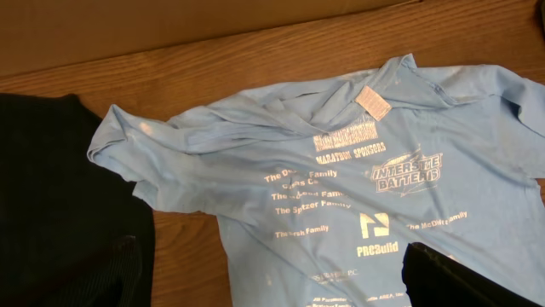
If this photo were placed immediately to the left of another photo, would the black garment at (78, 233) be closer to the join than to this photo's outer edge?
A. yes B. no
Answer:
B. no
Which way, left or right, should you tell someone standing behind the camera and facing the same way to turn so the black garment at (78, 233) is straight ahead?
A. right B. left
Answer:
B. left
